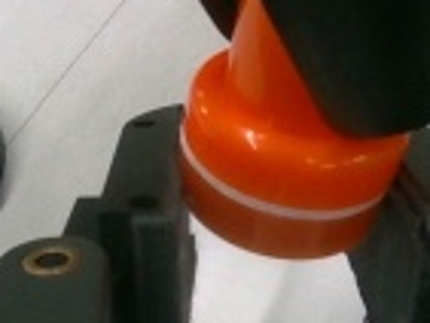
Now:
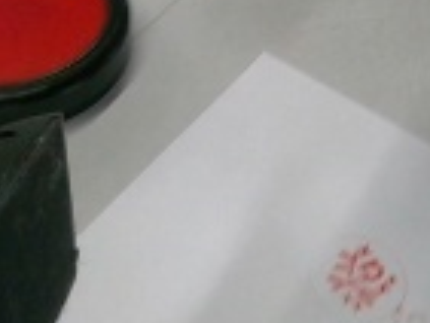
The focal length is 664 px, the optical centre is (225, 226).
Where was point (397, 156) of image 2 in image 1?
hidden
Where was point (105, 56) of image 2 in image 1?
out of view
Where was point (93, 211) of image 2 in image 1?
out of view
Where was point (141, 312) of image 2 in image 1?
out of view
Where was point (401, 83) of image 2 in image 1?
hidden
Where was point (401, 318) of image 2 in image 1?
out of view
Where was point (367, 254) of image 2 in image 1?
out of view
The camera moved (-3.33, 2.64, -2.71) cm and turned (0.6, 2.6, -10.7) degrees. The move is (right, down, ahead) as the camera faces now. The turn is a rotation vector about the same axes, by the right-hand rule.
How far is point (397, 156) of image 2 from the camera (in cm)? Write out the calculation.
Match in image 1: hidden, so can't triangulate
Depth ≈ 18.2 cm
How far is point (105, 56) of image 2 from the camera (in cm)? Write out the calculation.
Match in image 1: out of view, so can't triangulate
Depth ≈ 17.9 cm
